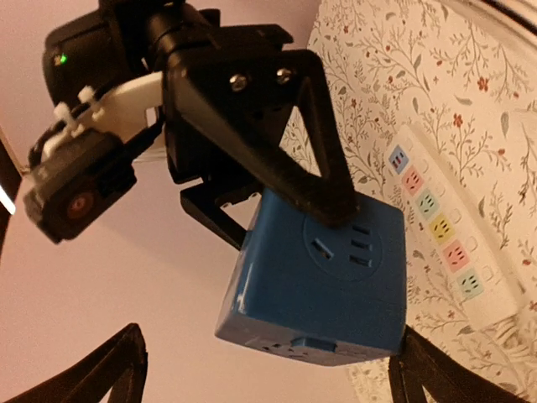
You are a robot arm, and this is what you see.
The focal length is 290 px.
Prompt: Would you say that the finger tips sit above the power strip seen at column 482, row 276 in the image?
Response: No

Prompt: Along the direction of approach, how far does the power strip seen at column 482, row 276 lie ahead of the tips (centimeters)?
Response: 13.9 cm

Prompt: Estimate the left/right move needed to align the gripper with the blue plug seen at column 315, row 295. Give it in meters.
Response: Right 0.014 m

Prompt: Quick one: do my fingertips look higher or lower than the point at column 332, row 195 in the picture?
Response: Lower

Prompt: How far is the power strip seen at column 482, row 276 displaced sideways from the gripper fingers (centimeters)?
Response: Right 25.4 cm

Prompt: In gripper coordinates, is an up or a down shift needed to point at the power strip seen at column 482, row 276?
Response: Down

